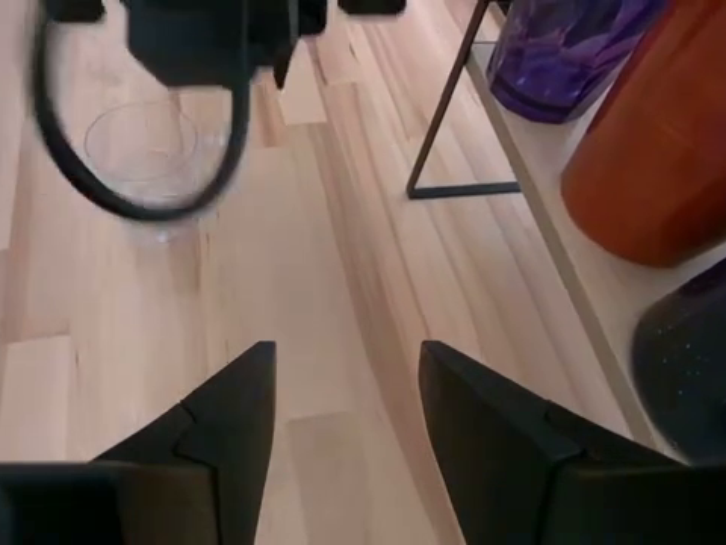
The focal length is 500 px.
> What's the fingertip-to-target distance if the target is the shelf board located at column 613, row 286?
174 millimetres
